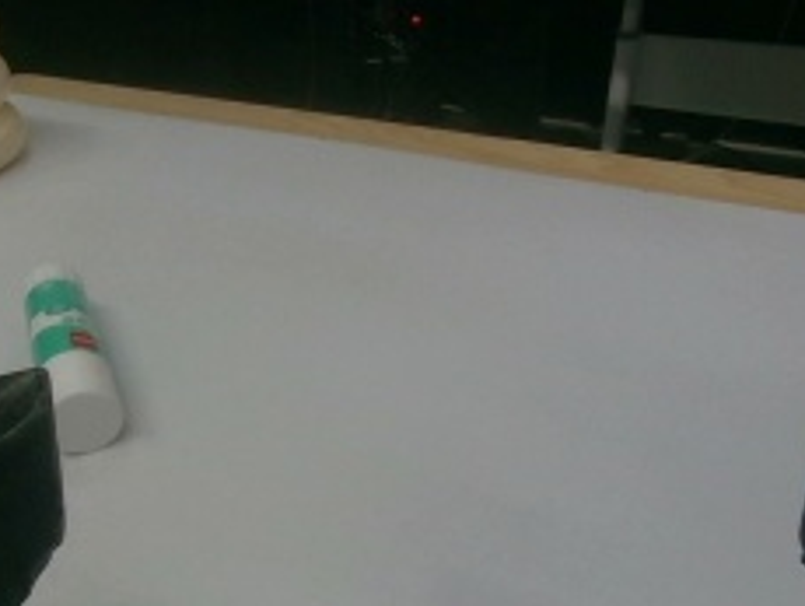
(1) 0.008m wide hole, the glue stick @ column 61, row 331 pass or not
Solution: No.
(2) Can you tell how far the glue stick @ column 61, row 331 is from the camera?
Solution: 0.273m.
